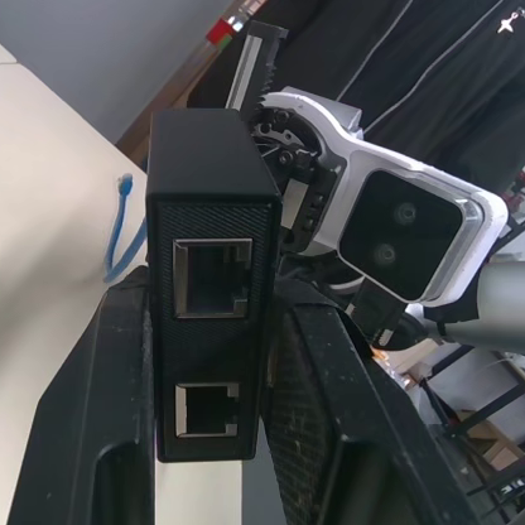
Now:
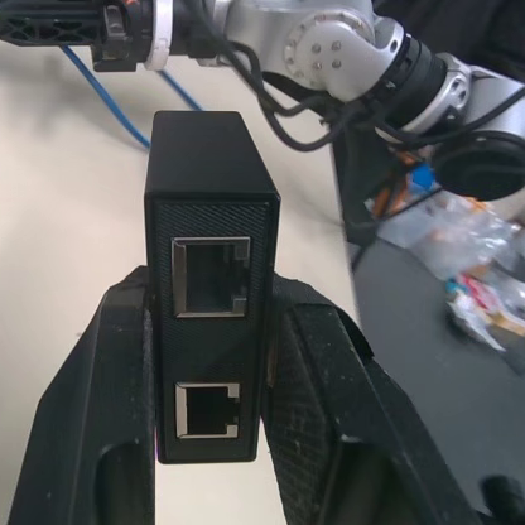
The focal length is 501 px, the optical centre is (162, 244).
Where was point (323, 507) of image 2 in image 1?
on the gripper
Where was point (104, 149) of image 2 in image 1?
[20, 259]
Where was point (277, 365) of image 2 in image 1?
on the gripper
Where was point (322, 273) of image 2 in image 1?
hidden
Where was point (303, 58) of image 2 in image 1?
hidden
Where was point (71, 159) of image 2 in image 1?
out of view
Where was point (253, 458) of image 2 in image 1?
on the gripper
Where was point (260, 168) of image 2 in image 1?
on the gripper
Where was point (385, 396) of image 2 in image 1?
on the gripper
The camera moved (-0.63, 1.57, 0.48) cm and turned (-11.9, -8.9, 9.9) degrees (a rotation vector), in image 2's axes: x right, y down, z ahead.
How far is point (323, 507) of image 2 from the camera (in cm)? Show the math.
In image 1: it moves with the camera, so can't triangulate
Estimated depth: about 6.3 cm
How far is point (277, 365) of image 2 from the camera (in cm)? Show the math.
In image 1: it moves with the camera, so can't triangulate
Estimated depth: about 7.8 cm
